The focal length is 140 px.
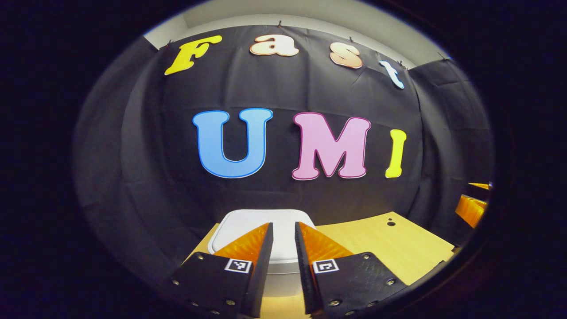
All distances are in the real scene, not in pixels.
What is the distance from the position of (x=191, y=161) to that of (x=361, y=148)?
0.770 metres

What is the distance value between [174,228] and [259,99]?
0.941 m

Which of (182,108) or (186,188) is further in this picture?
(186,188)

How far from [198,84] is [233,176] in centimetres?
51.3

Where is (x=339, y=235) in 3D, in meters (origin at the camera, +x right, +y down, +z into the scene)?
(0.281, 0.404, 0.587)

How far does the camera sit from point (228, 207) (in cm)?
61.3

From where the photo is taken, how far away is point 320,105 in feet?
1.781

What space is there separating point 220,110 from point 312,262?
604 mm

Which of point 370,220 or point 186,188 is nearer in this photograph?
point 186,188

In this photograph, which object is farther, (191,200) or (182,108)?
(191,200)

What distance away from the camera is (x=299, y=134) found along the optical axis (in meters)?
0.561

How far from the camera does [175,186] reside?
0.553m

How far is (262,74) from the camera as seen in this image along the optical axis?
1.626 ft

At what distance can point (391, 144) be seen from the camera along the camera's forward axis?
581mm

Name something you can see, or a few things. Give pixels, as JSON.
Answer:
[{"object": "pale wooden desktop", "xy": [390, 248]}]

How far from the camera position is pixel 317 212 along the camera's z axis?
659 mm

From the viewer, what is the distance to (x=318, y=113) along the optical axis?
54.3 cm

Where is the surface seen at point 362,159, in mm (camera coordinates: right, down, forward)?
(365, -25, 590)
